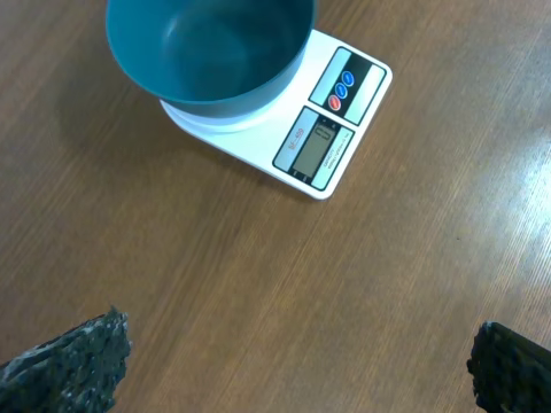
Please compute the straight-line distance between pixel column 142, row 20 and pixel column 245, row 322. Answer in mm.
The Euclidean distance from pixel column 142, row 20 to pixel column 245, row 322 measures 286 mm.
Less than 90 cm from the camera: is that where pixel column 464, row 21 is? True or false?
true
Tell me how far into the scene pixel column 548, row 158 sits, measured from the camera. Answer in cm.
The depth of pixel column 548, row 158 is 33.8 cm.
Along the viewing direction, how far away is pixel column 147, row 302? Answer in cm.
Along the camera's viewing axis, pixel column 147, row 302 is 35.7 cm out.
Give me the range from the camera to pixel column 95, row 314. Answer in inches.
From the lens, pixel column 95, row 314 is about 14.2 in away.
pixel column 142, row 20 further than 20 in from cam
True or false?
false
